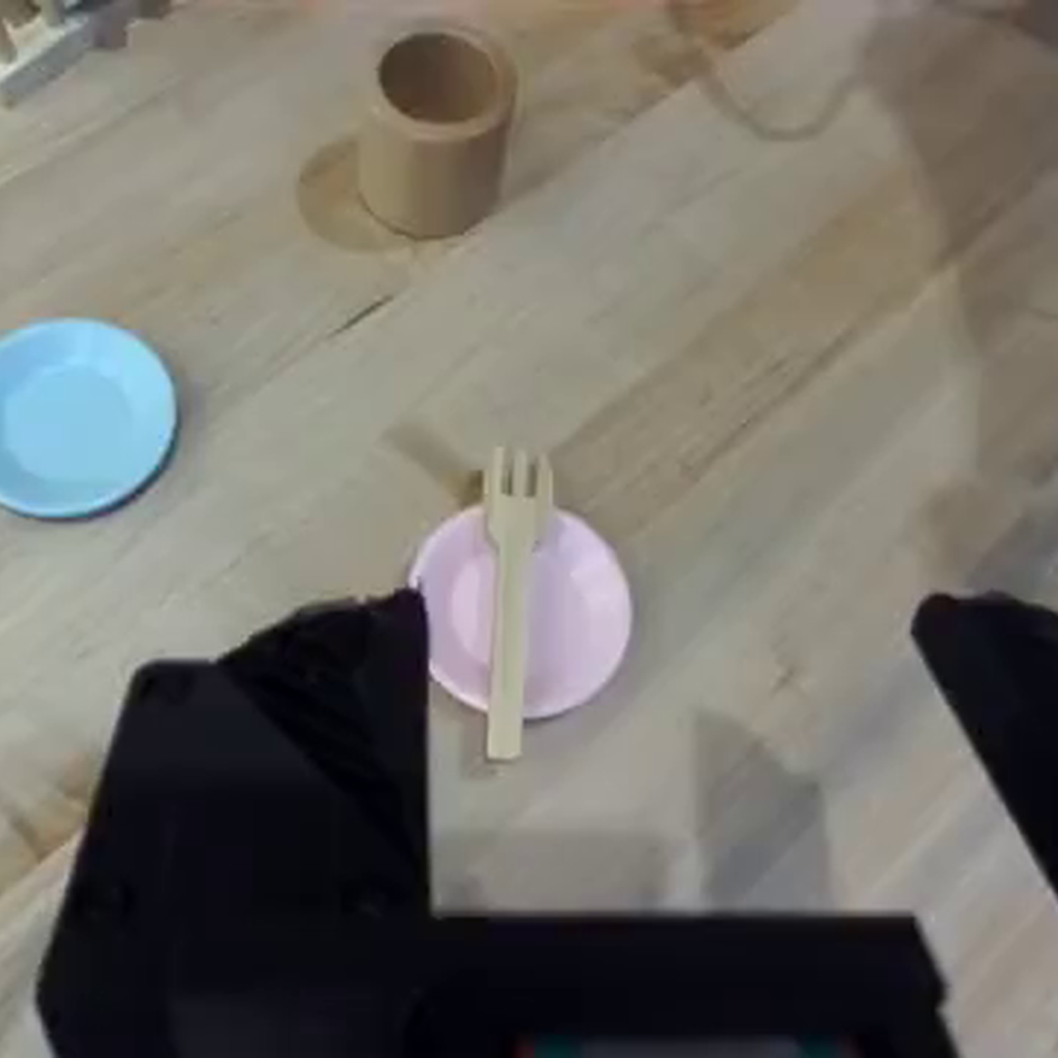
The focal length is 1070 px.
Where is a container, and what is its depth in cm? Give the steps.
Pixel: (442, 130)
Opposite edges: (367, 120), (506, 146)
Size in pixels = sqrt((506 - 367)^2 + (146 - 120)^2) = 141 px
Physical size ≈ 5.3 cm
Distance = focal length * physical size / size in pixels = 1070 * 5.3 / 141 = 40.2 cm
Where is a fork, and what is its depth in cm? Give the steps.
Pixel: (509, 598)
Opposite edges: (518, 451), (518, 756)
Size in pixels = 756 - 451 = 305 px
Physical size ≈ 11.1 cm
Distance = focal length * physical size / size in pixels = 1070 * 11.1 / 305 = 38.9 cm
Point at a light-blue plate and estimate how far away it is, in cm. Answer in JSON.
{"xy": [66, 418], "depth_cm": 39.3}
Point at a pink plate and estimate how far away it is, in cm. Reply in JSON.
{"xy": [565, 615], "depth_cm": 37.9}
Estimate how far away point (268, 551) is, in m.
0.385
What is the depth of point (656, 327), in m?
0.430
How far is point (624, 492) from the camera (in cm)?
40.4
